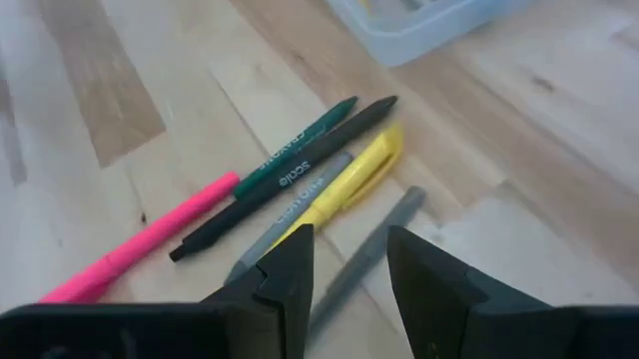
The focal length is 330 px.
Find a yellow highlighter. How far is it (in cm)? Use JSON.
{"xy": [373, 163], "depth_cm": 16.3}
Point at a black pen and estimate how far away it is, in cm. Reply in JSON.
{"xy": [318, 151], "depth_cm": 17.4}
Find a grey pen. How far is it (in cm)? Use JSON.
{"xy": [301, 204], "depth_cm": 16.6}
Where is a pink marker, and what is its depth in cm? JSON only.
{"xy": [83, 289], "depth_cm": 15.7}
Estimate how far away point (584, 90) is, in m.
0.17
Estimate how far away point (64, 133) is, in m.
0.22
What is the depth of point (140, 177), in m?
0.19
